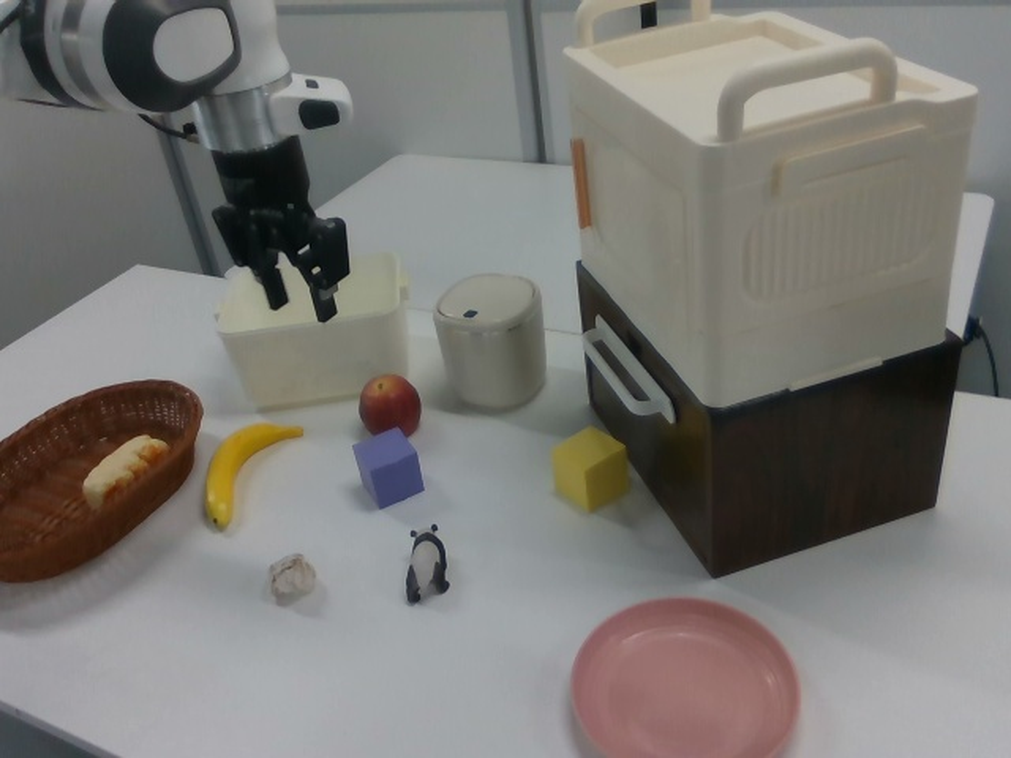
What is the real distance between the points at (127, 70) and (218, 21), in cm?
8.0
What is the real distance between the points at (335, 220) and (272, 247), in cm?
7.7
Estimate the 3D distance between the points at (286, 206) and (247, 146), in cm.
6.8
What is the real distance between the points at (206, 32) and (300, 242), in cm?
20.9
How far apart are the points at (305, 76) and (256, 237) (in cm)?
14.8
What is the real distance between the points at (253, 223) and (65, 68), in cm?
21.1
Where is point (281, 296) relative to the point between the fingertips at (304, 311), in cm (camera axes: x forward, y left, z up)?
1.4, 2.4, 1.6
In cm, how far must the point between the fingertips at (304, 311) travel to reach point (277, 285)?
3.8
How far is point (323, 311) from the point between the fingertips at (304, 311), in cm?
3.9
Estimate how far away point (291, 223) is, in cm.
83.7
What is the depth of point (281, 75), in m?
0.78
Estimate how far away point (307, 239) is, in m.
0.86
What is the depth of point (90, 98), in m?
0.69
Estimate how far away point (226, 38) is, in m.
0.71
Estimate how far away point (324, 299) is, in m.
0.88
